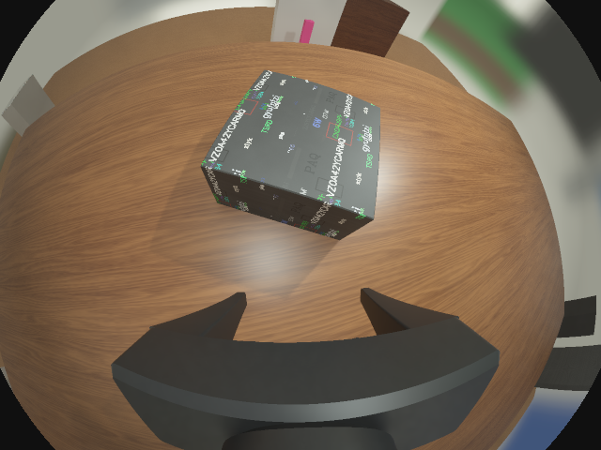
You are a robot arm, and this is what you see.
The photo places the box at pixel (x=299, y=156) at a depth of 0.142 m.
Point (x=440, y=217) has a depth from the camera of 0.242 m.
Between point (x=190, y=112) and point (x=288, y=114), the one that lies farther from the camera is point (x=190, y=112).
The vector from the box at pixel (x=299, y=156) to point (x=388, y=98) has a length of 0.283 m.
